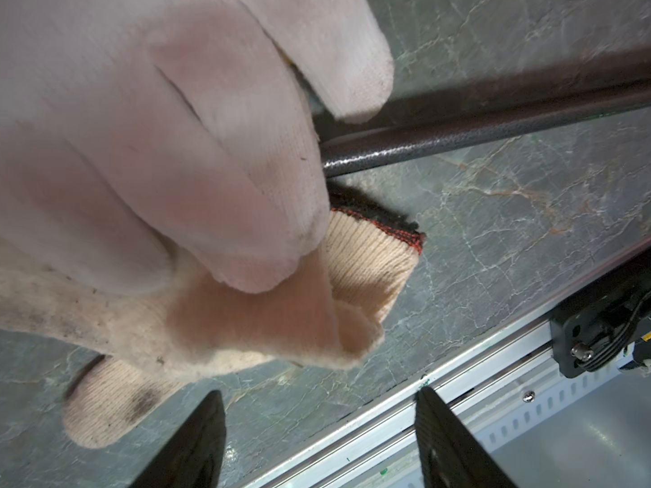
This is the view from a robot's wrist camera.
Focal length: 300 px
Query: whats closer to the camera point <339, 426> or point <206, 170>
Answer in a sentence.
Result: I'd say point <206, 170>.
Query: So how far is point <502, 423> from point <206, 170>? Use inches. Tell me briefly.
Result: Estimated: 11.4 in.
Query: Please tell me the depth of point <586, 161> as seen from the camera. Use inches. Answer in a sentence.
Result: It's about 6.3 in away.
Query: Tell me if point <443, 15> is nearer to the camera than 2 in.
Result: Nope.
